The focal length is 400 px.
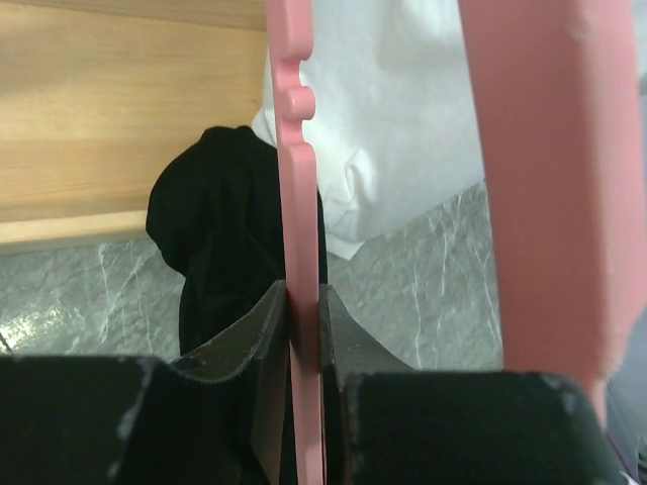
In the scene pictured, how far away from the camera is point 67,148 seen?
0.35 metres

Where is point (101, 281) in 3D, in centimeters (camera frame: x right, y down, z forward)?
(-19.5, 3.2, 34.7)

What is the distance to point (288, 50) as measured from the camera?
0.10 metres

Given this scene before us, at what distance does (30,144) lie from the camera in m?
0.34

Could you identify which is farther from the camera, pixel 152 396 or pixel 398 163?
pixel 398 163

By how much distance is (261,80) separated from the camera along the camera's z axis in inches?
17.25

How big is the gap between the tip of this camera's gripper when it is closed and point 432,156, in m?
0.21

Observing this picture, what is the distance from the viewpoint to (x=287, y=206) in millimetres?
117

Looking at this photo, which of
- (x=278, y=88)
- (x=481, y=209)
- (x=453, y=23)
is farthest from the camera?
(x=481, y=209)

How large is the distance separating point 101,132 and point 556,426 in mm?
414

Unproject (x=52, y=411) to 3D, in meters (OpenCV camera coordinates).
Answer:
(-0.022, 0.013, 0.031)

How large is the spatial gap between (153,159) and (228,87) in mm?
115

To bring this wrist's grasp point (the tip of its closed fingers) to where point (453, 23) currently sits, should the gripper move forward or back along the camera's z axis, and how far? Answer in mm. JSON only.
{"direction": "forward", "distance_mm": 105}

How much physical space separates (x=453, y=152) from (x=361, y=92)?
105 mm

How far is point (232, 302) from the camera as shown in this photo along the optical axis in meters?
0.36

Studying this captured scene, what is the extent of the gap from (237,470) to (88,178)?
35.5 centimetres

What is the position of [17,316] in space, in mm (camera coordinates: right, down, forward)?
(-248, 58, 318)

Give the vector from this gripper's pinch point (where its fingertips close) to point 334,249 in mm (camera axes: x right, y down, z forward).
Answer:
(19, -13, 296)

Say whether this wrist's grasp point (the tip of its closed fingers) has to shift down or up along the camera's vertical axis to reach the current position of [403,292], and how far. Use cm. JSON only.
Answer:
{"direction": "down", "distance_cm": 4.0}

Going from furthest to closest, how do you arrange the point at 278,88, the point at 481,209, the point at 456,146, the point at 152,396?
the point at 481,209, the point at 456,146, the point at 278,88, the point at 152,396

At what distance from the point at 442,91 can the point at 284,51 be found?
22.2 centimetres

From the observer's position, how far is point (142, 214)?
32.0 centimetres

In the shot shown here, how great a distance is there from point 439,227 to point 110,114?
39.9 centimetres

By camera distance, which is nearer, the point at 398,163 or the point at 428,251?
the point at 398,163

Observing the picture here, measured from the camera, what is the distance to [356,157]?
37.8cm

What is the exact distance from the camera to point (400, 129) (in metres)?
0.34

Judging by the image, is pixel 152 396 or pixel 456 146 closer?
pixel 152 396
